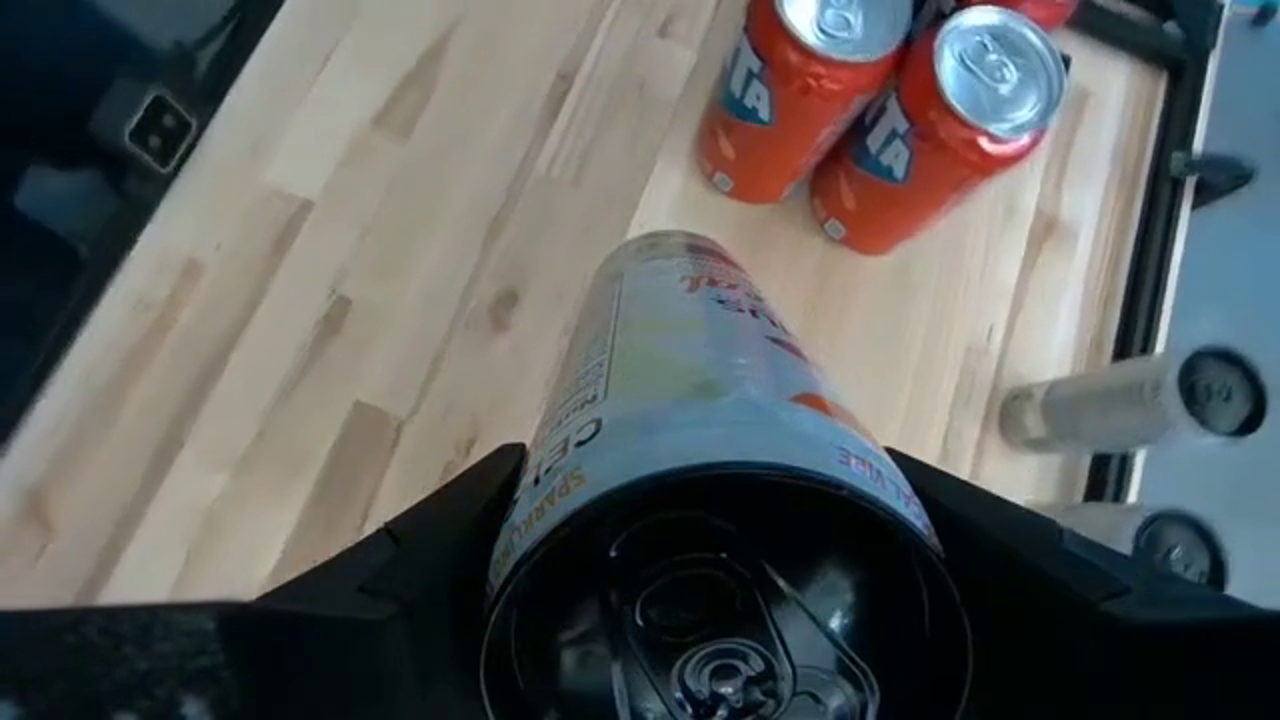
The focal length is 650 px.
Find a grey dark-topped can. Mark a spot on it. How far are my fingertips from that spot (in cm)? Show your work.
Where the fingertips would meet: at (715, 472), depth ≈ 10.9 cm
Grey dark-topped can: at (1157, 399), depth ≈ 37.4 cm
Forward = object depth - fingertip depth = 37.4 - 10.9 = 26.5 cm
Right of the fingertips ≈ 28.3 cm
Down from the fingertips ≈ 0.3 cm
Distance = √(forward² + right² + down²) = √(26.5² + 28.3² + 0.3²) = 38.8 cm
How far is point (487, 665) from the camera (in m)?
0.07
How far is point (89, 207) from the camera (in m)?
0.44
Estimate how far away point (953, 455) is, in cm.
50.0
